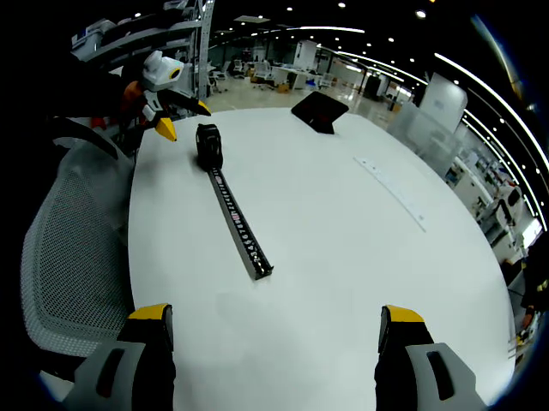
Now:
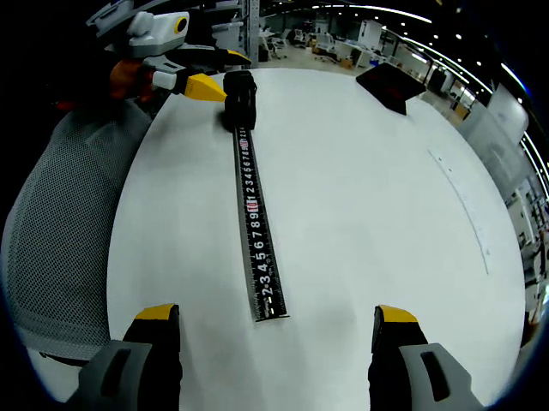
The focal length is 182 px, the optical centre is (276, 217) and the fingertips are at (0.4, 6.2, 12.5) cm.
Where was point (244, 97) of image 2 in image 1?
[214, 146]
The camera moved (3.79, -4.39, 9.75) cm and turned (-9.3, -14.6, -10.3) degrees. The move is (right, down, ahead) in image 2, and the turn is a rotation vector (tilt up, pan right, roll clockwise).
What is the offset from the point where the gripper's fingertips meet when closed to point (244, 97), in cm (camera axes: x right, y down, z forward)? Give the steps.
Same point in image 1: (214, 146)
Lens distortion: significant, but it mostly cancels in the depth
Corrected for the turn = (214, 146) rotated by (9.3, 14.6, 10.3) degrees = (276, 107)
Shift in x = 276 - 244 = 32 px
Pixels from centre = 276 - 276 = 0 px
Depth = (focal length * move right - pixels from centre * move ahead) / shift = (182 * 3.79 - 0 * 9.75) / 32 = (689.78 - 0) / 32 = 689.78 / 32 = 21.6 cm
Right of the camera ≈ -4.5 cm
Down from the camera ≈ -17.3 cm
From the fingertips = (right, down, depth) - fingertips = (-4.5, -17.3, 21.6) - (0.4, 6.2, 12.5) = (-4.9, -23.5, 9.1) cm
Would the fingertips close on that exact spot? no
